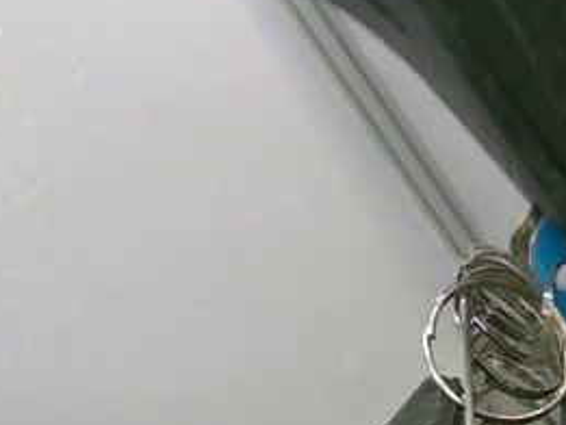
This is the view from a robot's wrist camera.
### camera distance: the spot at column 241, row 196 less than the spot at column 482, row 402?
No.

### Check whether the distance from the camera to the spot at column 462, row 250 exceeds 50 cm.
Yes.

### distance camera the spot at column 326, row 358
91.4 cm from the camera.

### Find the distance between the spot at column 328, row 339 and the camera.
The spot at column 328, row 339 sits about 91.8 cm away.

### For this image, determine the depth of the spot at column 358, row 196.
Approximately 97.0 cm.

